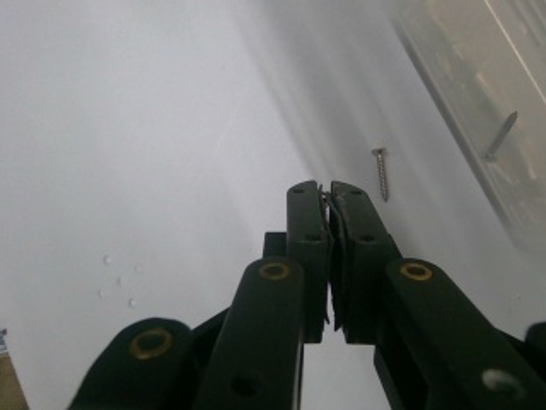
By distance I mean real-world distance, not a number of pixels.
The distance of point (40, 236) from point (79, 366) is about 60 millimetres.
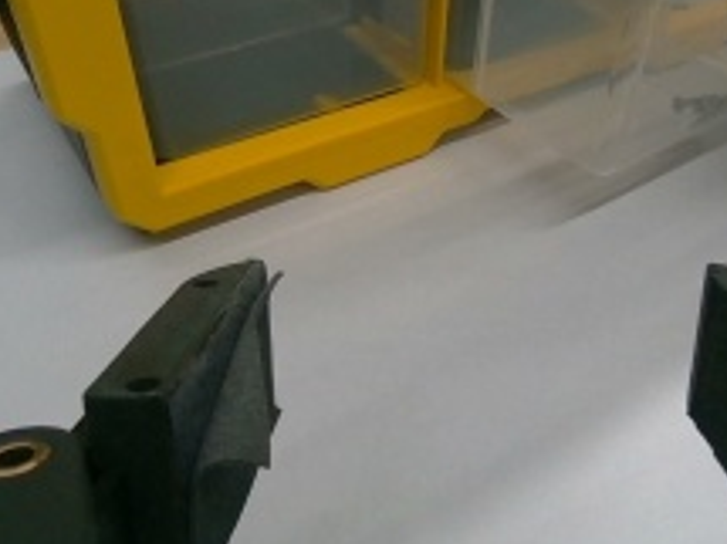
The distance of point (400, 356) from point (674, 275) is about 108 millimetres.
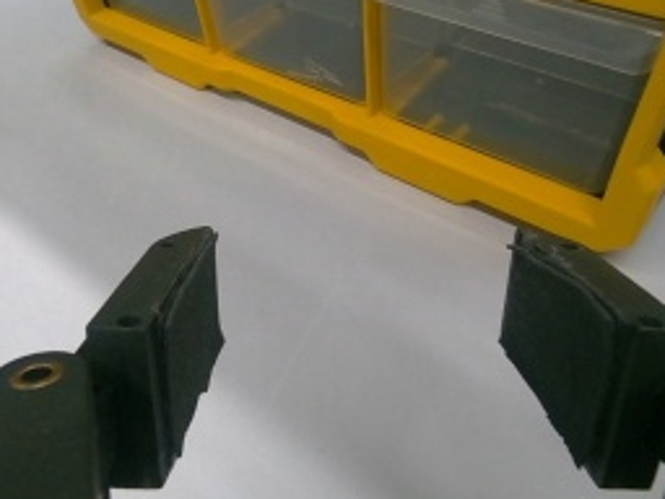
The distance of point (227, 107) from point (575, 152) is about 209 millimetres.
